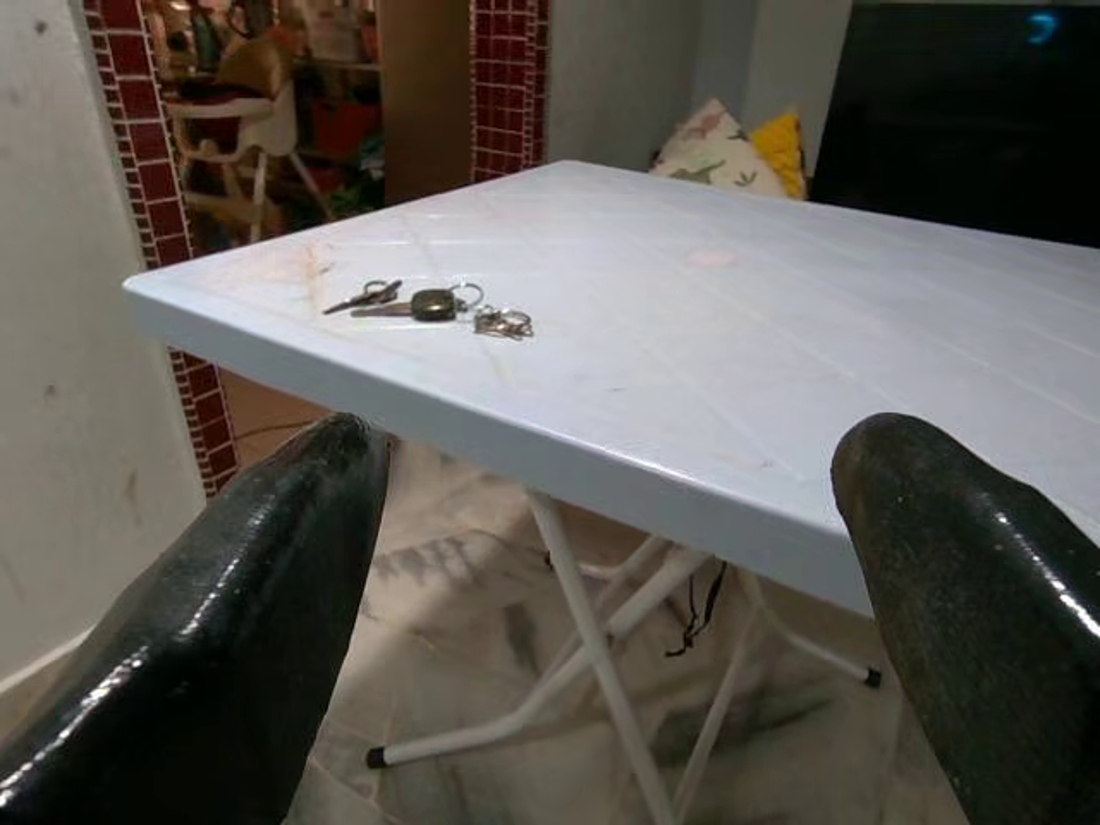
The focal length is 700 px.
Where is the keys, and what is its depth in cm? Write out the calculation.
Position in the image: (423, 303)
Opposite edges: (377, 305), (466, 305)
Size in pixels = 466 - 377 = 89 px
Physical size ≈ 6.7 cm
Depth = focal length * physical size / size in pixels = 700 * 6.7 / 89 = 52.7 cm
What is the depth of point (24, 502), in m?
0.893
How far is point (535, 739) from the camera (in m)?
0.967
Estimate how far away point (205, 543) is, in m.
0.065
